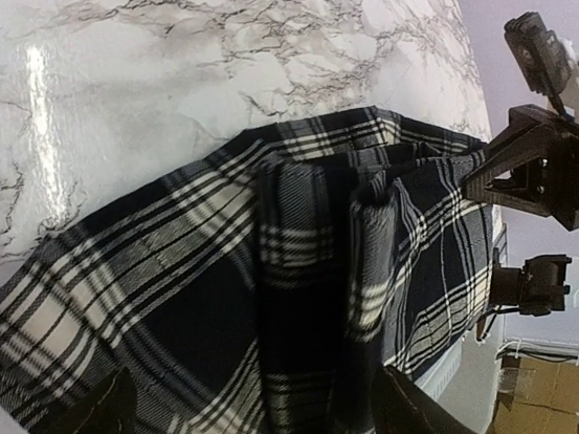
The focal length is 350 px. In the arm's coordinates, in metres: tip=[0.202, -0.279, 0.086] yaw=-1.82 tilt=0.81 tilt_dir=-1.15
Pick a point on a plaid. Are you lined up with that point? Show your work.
Plaid: pixel (209, 320)
Going straight down, the gripper lands at: (167, 338)
Gap right in the image ≈ 0.020 m
Gap up in the image ≈ 0.005 m
Image right, in the arm's axes = (cos(yaw), sin(yaw)) = (cos(-1.82), sin(-1.82)) = (-0.247, -0.969)
Image up, in the arm's axes = (-sin(yaw), cos(yaw)) = (0.969, -0.247)
Move = gap right × image right + gap up × image up = 0.020 × (-0.247, -0.969) + 0.005 × (0.969, -0.247) = (0.000, -0.021) m
Target = tip + move = (0.202, -0.279) + (0.000, -0.021) = (0.202, -0.300) m
Length of the move = √(0.000² + (-0.021)²) = 0.021 m
Lined up (within 0.02 m)? 0.021 ≥ 0.02, so no
